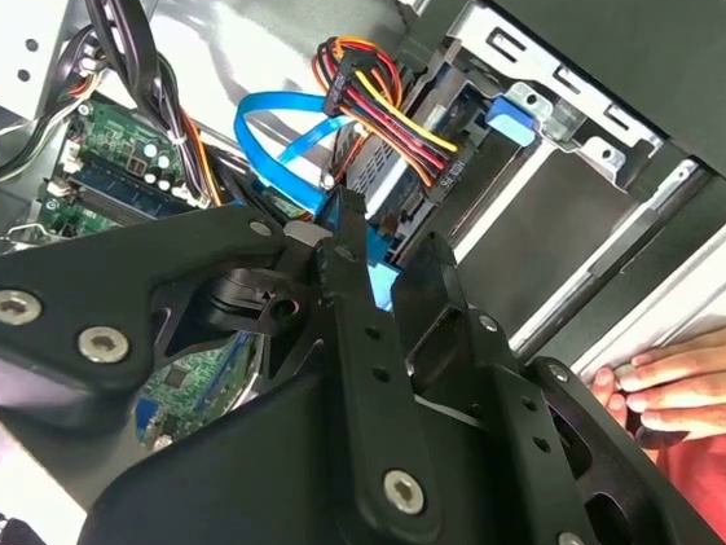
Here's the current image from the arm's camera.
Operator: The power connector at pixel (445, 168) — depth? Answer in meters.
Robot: roughly 0.179 m
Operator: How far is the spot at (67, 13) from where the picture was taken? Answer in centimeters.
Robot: roughly 14.8 cm
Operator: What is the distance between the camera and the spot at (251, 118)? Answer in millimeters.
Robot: roughly 326 mm
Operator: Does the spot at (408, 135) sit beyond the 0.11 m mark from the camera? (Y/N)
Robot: Y
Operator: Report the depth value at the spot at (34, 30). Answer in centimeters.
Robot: roughly 14.7 cm
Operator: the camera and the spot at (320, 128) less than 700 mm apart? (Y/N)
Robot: Y
